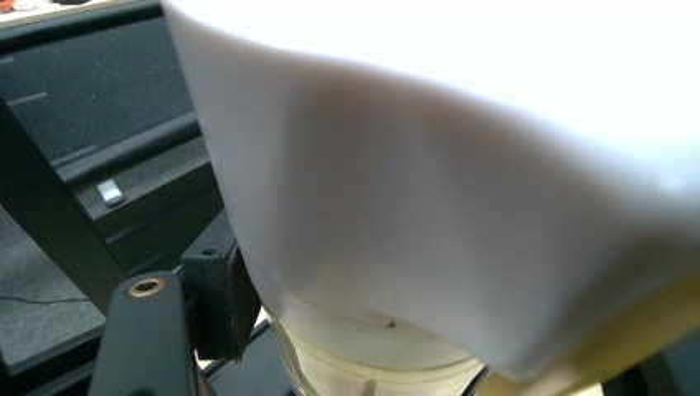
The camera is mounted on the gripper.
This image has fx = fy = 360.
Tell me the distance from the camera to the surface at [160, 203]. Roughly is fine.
around 213 mm
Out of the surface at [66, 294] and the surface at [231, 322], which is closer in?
the surface at [231, 322]
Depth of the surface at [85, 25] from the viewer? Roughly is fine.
around 152 mm
